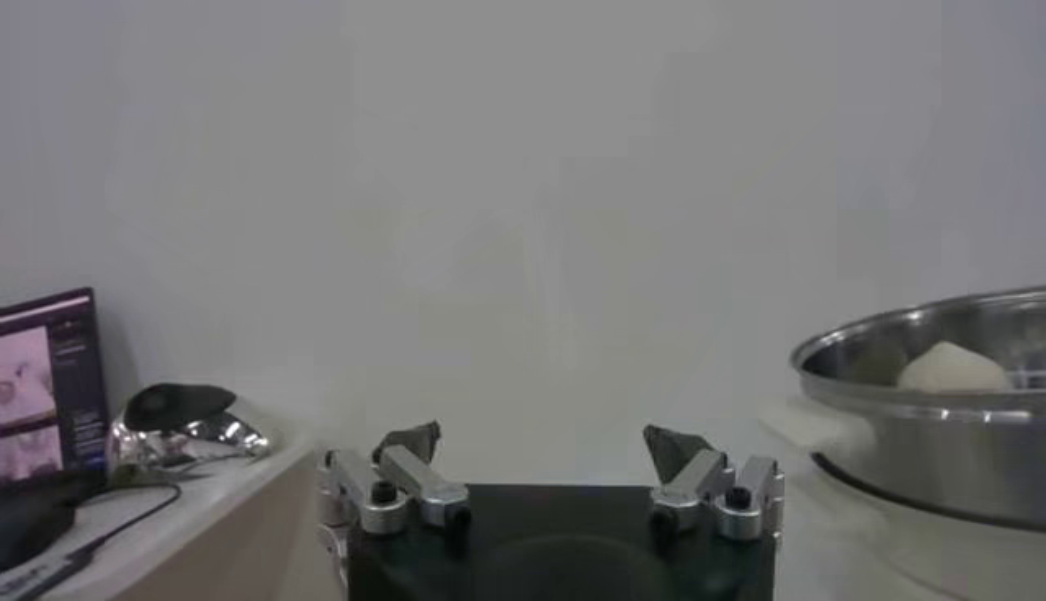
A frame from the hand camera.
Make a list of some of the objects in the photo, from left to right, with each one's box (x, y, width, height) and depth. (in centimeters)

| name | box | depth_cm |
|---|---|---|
| laptop | [0, 289, 108, 211] | 68.8 |
| metal steamer pot | [791, 287, 255, 244] | 28.4 |
| white steamed bun | [897, 341, 116, 51] | 43.1 |

